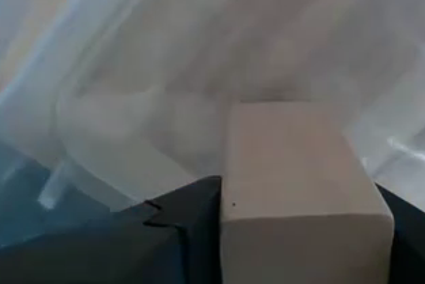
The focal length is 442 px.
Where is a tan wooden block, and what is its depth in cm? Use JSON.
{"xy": [296, 181], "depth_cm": 8.7}
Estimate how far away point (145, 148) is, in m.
0.144
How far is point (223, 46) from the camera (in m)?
0.133
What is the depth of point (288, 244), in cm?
7.6
